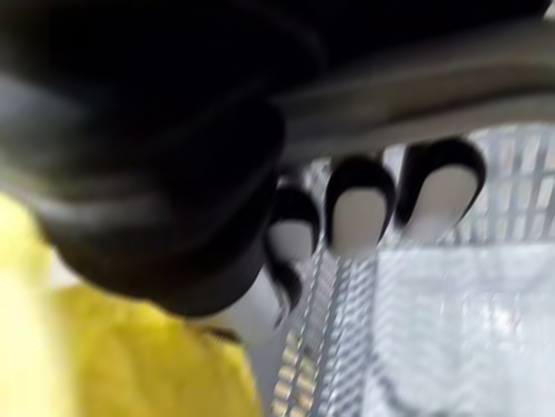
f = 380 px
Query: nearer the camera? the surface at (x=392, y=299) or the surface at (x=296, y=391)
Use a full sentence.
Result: Of the surface at (x=296, y=391) and the surface at (x=392, y=299), the one nearer the lens is the surface at (x=296, y=391).
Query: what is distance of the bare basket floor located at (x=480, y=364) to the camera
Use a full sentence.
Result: The depth of the bare basket floor located at (x=480, y=364) is 29.8 centimeters.
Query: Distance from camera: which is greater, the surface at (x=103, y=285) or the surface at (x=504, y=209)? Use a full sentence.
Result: Given the surface at (x=103, y=285) and the surface at (x=504, y=209), the farther one from the lens is the surface at (x=504, y=209).
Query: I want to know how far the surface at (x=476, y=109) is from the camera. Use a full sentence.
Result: The range from the camera to the surface at (x=476, y=109) is 7.4 centimeters.
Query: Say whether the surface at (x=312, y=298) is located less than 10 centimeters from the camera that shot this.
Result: No
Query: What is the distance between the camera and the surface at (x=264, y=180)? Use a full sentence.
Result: The surface at (x=264, y=180) sits 6.9 centimeters from the camera.
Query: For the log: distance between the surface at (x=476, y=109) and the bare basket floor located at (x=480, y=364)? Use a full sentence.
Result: Taking depth into account, the surface at (x=476, y=109) and the bare basket floor located at (x=480, y=364) are 29.7 centimeters apart.
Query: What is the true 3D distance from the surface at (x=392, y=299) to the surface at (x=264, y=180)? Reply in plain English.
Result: Straight-line distance, the surface at (x=392, y=299) to the surface at (x=264, y=180): 31.8 centimeters.
